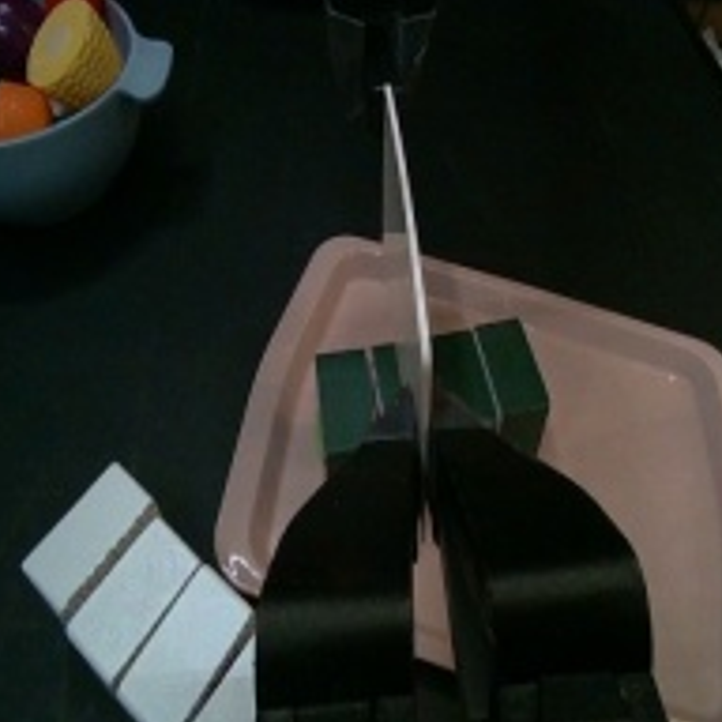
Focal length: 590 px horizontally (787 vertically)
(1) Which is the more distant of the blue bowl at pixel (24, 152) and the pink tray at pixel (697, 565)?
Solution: blue bowl
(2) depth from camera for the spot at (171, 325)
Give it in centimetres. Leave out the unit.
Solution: 29.1
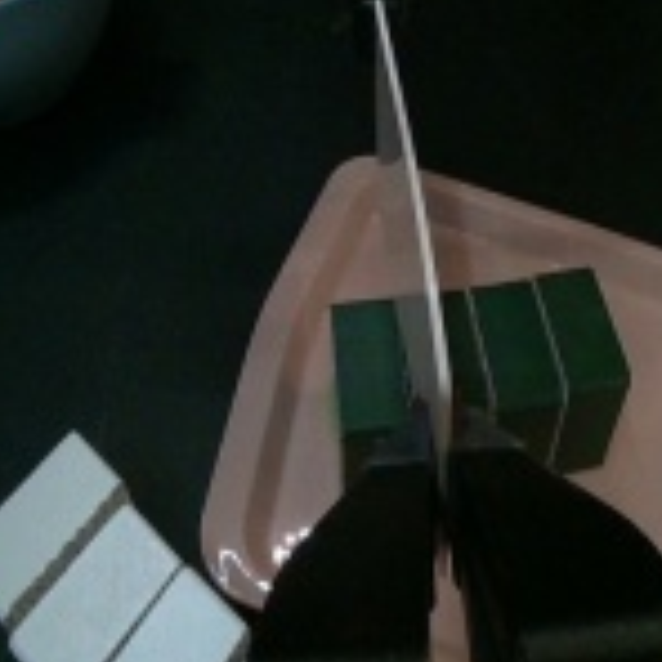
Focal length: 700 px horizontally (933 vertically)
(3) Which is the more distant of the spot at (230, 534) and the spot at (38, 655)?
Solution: spot at (230, 534)
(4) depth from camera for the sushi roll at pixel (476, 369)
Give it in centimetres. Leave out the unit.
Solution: 20.7
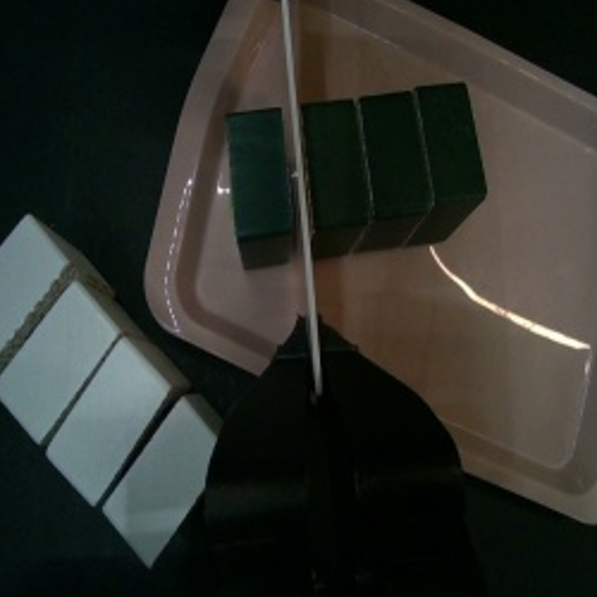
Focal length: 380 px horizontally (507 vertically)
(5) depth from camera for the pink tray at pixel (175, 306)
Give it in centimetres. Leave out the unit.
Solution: 15.2
